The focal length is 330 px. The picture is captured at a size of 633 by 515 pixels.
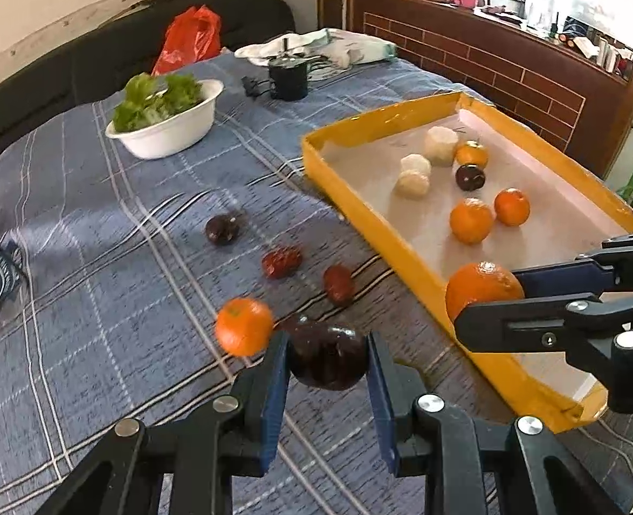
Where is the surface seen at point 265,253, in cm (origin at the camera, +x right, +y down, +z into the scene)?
(-4.1, -0.3, 26.4)

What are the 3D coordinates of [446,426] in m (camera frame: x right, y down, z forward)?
(0.031, 0.041, 0.068)

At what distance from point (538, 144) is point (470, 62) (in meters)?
0.801

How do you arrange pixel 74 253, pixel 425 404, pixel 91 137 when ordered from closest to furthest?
pixel 425 404 → pixel 74 253 → pixel 91 137

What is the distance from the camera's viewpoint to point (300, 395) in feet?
0.625

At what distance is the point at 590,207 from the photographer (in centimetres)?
25.9

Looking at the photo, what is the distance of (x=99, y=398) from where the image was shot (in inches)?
7.21

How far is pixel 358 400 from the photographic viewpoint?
186 mm

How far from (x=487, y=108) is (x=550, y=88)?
2.203 ft

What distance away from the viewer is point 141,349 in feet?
0.688

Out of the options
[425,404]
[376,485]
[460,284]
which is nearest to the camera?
[425,404]

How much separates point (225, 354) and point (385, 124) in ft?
0.913

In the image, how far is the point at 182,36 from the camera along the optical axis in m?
0.855

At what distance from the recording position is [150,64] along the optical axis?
43.16 inches

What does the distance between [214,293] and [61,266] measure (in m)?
0.179

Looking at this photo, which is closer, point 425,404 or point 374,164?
point 425,404

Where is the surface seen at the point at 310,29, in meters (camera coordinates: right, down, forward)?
(-0.044, -1.225, 1.488)

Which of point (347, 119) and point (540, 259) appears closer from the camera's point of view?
point (540, 259)

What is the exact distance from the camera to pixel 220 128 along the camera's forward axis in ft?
1.247

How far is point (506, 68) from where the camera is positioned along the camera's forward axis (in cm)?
76.7

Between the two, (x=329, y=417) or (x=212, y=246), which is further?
(x=212, y=246)

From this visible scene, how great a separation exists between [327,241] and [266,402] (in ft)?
0.639

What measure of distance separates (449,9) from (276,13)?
0.863 metres
